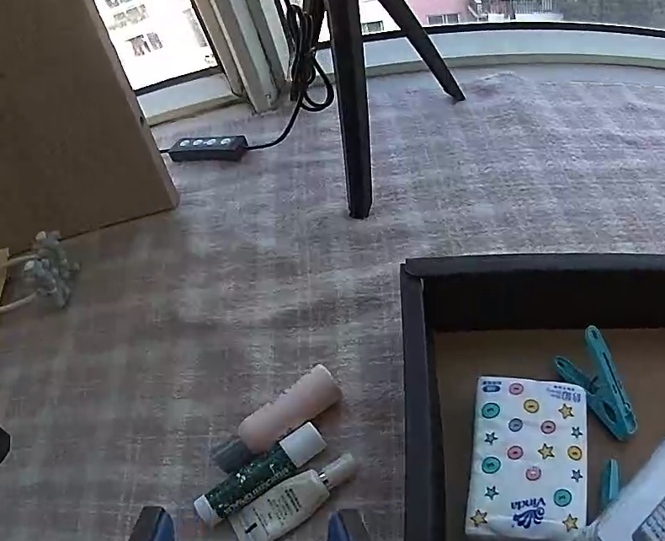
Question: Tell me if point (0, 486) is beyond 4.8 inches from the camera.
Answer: Yes

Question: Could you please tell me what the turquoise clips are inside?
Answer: A dark-rimmed open box

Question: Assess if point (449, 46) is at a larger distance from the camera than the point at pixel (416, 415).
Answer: Yes

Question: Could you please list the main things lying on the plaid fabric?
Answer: Three small tubes or bottles, a power strip with a cord, an open box, a brown panel and dark legs

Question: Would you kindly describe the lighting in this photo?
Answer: Daylight comes in from the windows at the top, leaving the foreground somewhat dim.

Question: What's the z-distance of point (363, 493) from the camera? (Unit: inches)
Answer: 8.9 inches from the camera.

